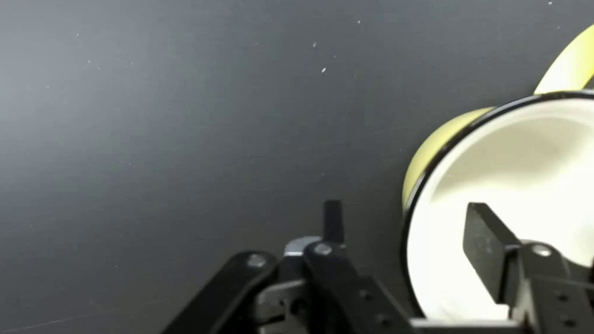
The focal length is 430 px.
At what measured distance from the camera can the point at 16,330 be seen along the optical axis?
26.9 centimetres

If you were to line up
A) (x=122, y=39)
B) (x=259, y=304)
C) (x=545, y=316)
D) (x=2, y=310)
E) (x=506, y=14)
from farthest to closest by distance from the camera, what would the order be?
(x=2, y=310), (x=122, y=39), (x=506, y=14), (x=259, y=304), (x=545, y=316)

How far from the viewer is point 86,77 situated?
24.0 centimetres

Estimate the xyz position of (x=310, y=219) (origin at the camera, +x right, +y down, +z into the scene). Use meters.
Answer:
(0.007, 0.028, 0.228)

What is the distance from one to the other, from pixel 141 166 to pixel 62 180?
47 millimetres

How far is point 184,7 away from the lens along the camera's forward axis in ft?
0.739

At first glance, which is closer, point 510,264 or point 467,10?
point 510,264

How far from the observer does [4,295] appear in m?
0.267

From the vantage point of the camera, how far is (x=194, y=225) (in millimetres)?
240

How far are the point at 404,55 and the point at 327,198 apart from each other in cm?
8.1

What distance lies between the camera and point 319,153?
0.222 meters

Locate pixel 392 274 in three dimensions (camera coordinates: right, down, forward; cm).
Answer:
(5.1, 5.7, 22.3)

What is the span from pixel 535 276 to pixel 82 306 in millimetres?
248

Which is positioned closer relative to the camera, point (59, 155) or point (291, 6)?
point (291, 6)

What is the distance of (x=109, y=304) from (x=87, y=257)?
0.030m

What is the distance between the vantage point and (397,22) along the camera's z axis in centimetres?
20.6

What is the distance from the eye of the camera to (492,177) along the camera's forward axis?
18.8cm

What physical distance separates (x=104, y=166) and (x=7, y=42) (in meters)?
0.083

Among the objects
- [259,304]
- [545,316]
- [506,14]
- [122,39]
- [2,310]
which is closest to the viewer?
[545,316]

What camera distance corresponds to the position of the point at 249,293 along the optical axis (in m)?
0.105

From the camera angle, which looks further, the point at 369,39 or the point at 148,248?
the point at 148,248

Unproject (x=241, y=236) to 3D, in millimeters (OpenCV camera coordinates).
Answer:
(-30, 38, 236)

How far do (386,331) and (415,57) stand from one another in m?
0.155
